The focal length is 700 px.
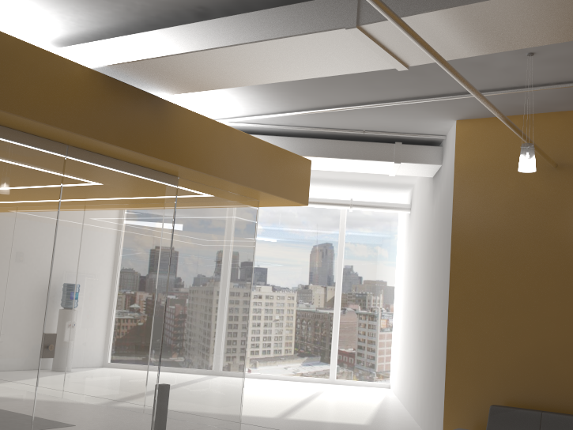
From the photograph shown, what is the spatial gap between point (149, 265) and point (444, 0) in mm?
4865

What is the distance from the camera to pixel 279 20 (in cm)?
602

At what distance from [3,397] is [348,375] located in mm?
11359

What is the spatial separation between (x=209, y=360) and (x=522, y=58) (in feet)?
17.7

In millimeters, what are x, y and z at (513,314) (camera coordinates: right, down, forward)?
(2890, 1274, 8827)

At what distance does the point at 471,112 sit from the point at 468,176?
0.87 m

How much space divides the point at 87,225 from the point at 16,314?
1.22 metres

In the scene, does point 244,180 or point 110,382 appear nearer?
point 110,382

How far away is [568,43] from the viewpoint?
6.75 metres

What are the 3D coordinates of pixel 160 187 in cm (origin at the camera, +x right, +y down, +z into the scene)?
(-154, -33, 862)

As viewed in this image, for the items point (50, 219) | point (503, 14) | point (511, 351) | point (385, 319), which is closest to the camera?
point (503, 14)

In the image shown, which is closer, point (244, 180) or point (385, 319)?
point (244, 180)

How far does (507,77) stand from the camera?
7.81m

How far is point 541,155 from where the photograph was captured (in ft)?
27.0

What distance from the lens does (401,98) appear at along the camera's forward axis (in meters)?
8.90

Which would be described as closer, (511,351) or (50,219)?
(50,219)

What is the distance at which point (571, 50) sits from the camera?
6919mm

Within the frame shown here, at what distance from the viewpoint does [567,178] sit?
28.6ft

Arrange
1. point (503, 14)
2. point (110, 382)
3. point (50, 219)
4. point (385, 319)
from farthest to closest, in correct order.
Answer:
point (385, 319) → point (110, 382) → point (50, 219) → point (503, 14)

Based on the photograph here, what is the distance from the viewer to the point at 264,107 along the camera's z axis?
9834mm

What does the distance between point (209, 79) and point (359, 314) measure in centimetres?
1107

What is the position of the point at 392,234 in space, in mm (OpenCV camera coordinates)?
(2669, 487, 17558)

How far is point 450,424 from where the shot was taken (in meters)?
9.06
